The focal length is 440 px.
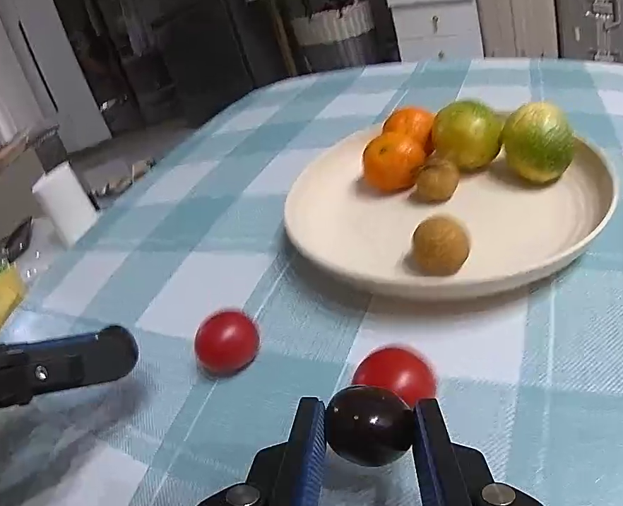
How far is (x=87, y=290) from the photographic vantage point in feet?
1.140

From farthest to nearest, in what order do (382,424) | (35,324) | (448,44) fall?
(448,44) > (35,324) > (382,424)

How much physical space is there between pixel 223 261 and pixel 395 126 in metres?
0.157

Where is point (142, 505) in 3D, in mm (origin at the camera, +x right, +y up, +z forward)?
(-85, -115, 169)

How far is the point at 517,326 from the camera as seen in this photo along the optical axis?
7.13 inches

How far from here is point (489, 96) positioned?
1.406 ft

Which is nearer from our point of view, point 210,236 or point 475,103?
point 475,103

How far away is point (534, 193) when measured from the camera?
251mm

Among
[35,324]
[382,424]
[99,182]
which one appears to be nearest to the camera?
[382,424]

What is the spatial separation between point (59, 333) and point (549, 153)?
1.263ft

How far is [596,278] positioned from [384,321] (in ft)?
0.373

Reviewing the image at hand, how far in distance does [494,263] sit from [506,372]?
7.1 centimetres

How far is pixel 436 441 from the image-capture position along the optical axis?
0.093m

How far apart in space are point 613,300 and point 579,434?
77 millimetres

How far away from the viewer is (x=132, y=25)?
2294mm

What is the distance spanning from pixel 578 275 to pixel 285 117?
1.400ft

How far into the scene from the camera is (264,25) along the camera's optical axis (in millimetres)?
2050

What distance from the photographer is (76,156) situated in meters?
3.181

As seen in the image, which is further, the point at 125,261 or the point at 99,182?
the point at 99,182

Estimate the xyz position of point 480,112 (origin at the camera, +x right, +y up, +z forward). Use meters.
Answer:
(0.109, 0.097, 0.264)

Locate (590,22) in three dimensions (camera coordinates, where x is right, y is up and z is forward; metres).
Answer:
(1.023, 0.946, 1.250)

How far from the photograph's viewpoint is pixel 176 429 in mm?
200

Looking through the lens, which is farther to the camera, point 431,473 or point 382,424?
point 382,424
